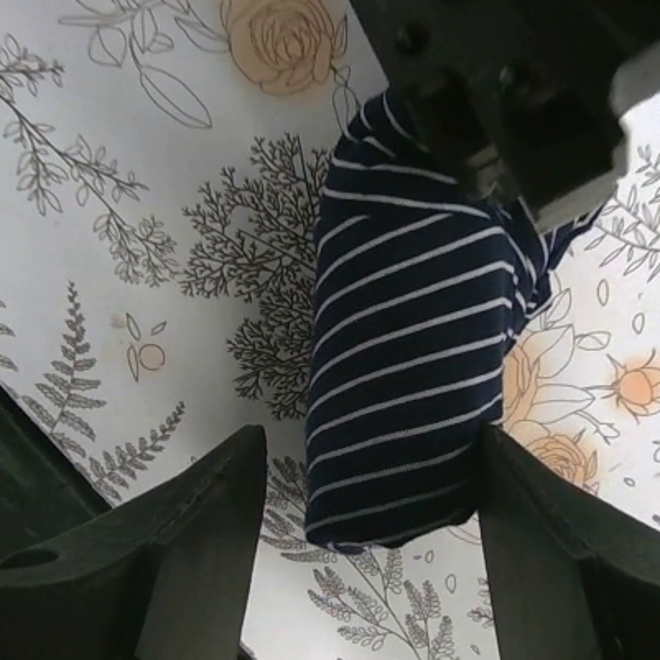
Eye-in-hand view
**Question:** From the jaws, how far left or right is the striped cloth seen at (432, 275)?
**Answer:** right: 13mm

